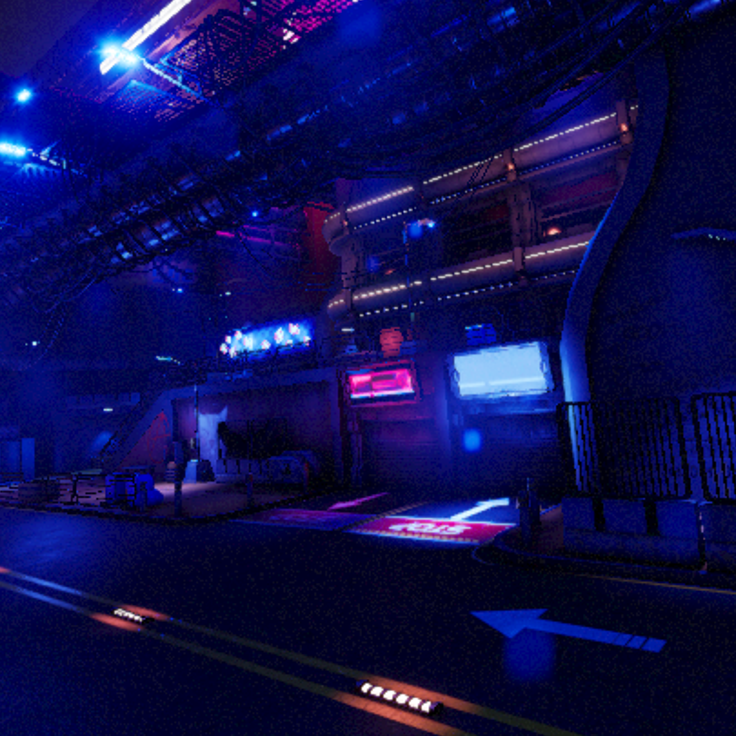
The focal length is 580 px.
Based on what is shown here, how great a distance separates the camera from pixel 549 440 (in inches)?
723

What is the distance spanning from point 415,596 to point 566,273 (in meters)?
16.2

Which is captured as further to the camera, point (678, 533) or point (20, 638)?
point (20, 638)

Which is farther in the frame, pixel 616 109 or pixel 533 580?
pixel 616 109

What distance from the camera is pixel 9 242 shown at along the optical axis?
29.6 m

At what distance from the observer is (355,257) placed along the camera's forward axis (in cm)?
3146

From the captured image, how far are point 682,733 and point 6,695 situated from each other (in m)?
8.38

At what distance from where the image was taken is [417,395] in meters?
20.8

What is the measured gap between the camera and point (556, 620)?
8.54 meters

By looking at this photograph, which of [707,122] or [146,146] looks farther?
[146,146]

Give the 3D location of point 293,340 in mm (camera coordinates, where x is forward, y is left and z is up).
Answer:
(45730, 5417, 2310)

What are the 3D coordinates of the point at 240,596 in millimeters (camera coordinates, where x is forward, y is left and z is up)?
(11642, 2264, -4197)

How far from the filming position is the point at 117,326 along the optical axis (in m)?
46.3

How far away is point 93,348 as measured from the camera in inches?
1804

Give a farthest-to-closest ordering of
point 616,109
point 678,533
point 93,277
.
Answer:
point 93,277
point 616,109
point 678,533

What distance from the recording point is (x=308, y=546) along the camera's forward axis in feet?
49.2

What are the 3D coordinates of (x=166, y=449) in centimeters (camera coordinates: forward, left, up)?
(3171, 1001, -398)

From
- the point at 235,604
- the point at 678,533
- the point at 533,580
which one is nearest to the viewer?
the point at 678,533

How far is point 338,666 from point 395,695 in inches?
52.1

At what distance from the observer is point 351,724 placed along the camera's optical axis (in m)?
6.67

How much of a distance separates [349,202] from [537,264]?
12.0 m

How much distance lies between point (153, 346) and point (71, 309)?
625 cm

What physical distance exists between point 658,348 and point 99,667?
1269cm
